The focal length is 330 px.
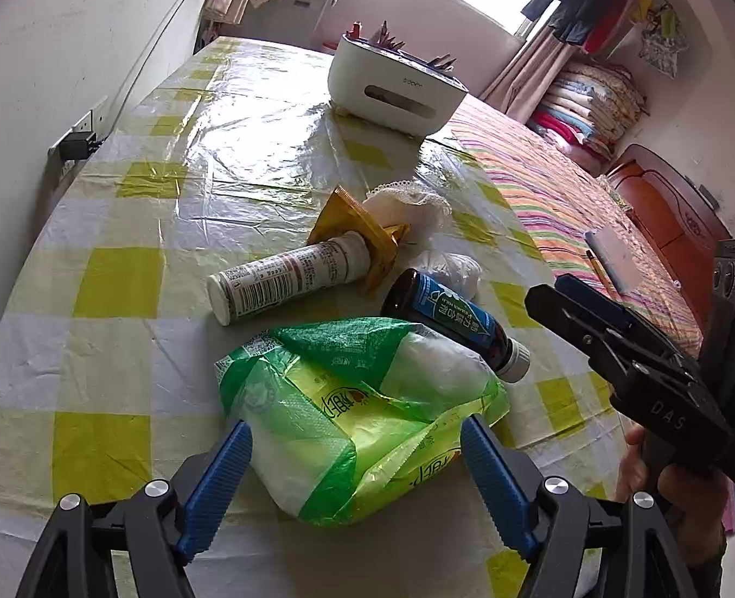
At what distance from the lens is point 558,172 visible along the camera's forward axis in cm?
102.4

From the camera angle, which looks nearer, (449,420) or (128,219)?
(449,420)

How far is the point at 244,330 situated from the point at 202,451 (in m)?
0.07

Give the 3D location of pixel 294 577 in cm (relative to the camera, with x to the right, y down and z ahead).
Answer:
(-3.2, 12.5, 11.0)

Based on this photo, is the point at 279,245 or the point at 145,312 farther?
the point at 279,245

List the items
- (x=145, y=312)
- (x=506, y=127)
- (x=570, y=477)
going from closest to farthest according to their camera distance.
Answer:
(x=145, y=312), (x=570, y=477), (x=506, y=127)

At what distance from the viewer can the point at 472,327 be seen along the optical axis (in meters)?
0.20

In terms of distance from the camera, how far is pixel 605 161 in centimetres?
208.7

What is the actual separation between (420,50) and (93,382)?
2.89 meters

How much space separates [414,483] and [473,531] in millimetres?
73

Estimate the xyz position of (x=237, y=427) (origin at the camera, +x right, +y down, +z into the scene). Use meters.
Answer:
(-0.045, 0.043, 0.102)

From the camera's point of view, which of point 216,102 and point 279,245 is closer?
point 279,245

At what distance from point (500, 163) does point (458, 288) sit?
0.57 metres

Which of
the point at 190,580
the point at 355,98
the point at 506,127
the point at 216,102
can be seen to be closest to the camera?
the point at 190,580

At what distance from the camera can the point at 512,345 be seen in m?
0.22

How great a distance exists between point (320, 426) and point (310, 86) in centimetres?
58.3

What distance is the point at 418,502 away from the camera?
157 mm

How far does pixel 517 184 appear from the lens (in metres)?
0.60

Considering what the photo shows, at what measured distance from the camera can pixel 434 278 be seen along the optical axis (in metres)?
0.23

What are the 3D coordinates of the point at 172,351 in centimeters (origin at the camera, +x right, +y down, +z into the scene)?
(-10.4, 2.6, 15.4)

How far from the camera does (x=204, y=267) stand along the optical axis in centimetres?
19.5

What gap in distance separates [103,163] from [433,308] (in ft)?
1.00

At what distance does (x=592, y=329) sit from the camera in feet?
0.43
